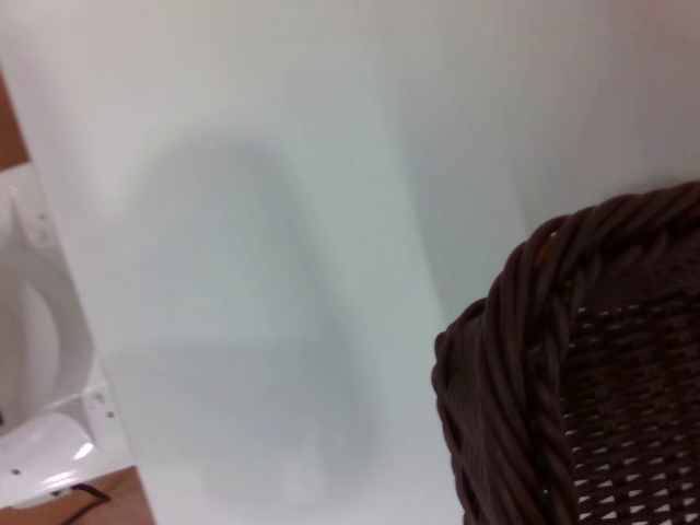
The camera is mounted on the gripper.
Input: Give an estimate of the distance between point (x=642, y=419) and point (x=51, y=160). Measure in centimetres.
Output: Approximately 27.5 centimetres.
Input: What's the depth of point (x=627, y=405) in this frame (centimetres)?
Output: Roughly 27.0 centimetres from the viewpoint.
Input: What is the true 3D distance from point (x=383, y=426) to point (x=41, y=236) (centimetres)?
Output: Around 57.6 centimetres, point to point.
Input: How far is it from point (x=627, y=405) over to point (x=315, y=160) (centimetres)?
Output: It comes to 16.6 centimetres.
Input: Could you figure out which of point (x=41, y=236) and point (x=315, y=160) is farther away?
Output: That would be point (x=41, y=236).
Input: I want to know how far point (x=383, y=426) is from the camera. Measure in centimetres.
Output: It's 29.8 centimetres away.
Input: If I'm looking through this camera, how far away is point (x=642, y=419) (centimetres)?
Output: Point (x=642, y=419) sits about 27.0 centimetres away.
Input: Give me the depth of point (x=459, y=96). Measure in centimetres.
Output: Depth: 29.0 centimetres.
